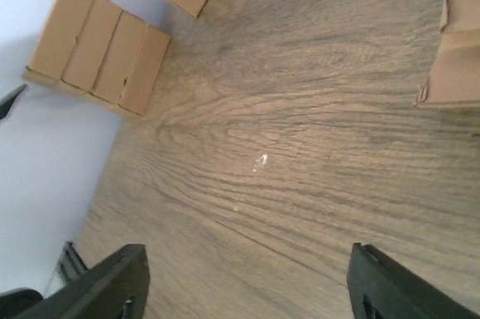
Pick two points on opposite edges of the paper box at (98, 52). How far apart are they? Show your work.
Physical span: about 18.8 cm
Edges: (81, 96), (118, 7)
Span in pixels = sqrt((118 - 81)^2 + (96 - 7)^2) = 96 px
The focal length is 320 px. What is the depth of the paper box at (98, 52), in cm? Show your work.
Depth = focal length * physical span / span in pixels = 320 * 18.8 / 96 = 62.7 cm
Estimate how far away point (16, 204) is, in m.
0.68
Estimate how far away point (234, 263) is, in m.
0.33
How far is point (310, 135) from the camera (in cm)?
31.1
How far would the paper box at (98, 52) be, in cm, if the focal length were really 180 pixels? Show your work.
Depth = focal length * physical span / span in pixels = 180 * 18.8 / 96 = 35.2 cm
